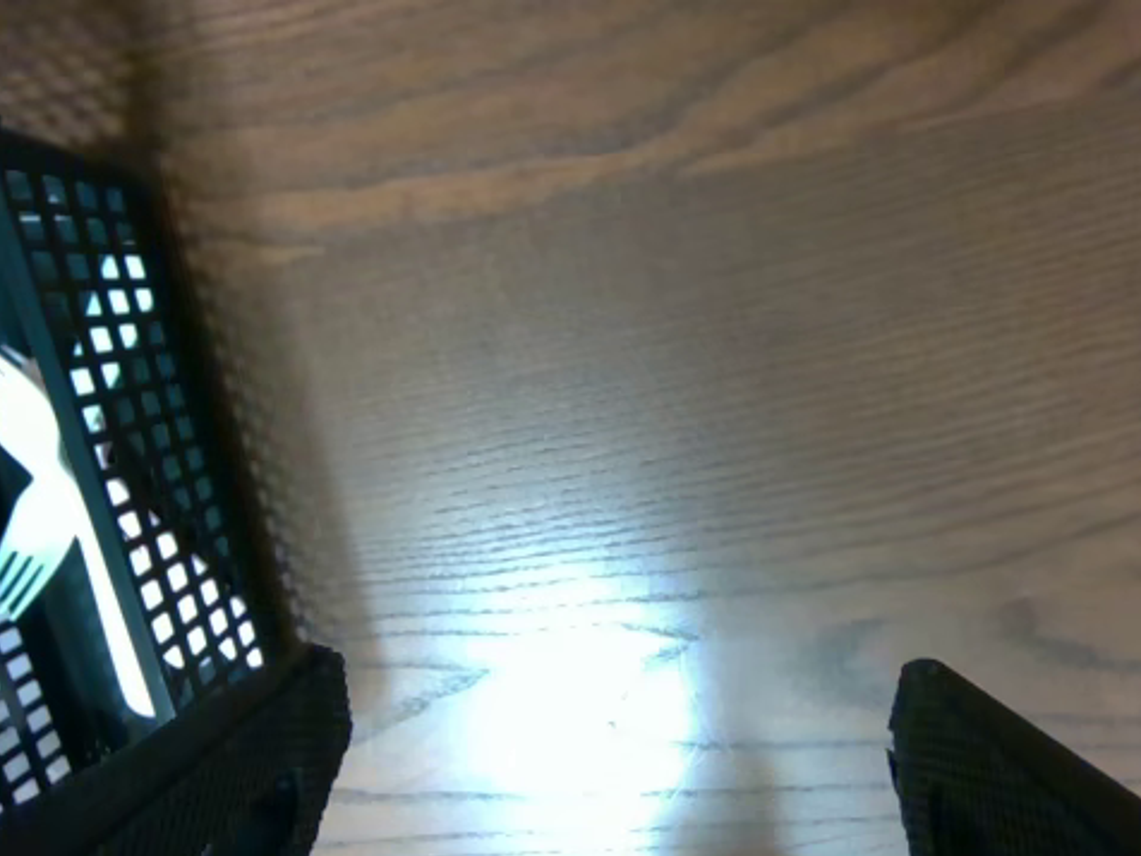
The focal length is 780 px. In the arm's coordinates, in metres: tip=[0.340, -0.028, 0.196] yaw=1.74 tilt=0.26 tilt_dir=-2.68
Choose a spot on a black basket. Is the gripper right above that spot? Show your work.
Black basket: pixel (10, 236)
Spot straight below the gripper: (659, 422)
Offset right in the picture ≈ -0.185 m
Offset up in the picture ≈ 0.066 m
Picture right, in the arm's axes = (cos(yaw), sin(yaw)) = (cos(1.74), sin(1.74)) = (-0.168, 0.986)
Picture up, in the arm's axes = (-sin(yaw), cos(yaw)) = (-0.986, -0.168)
Move = offset right × picture right + offset up × picture up = -0.185 × (-0.168, 0.986) + 0.066 × (-0.986, -0.168) = (-0.034, -0.193) m
Goal = tip + move = (0.340, -0.028) + (-0.034, -0.193) = (0.306, -0.221) m
Length of the move = √((-0.034)² + (-0.193)²) = 0.196 m
Lined up (within 0.02 m)? 0.196 ≥ 0.02, so no
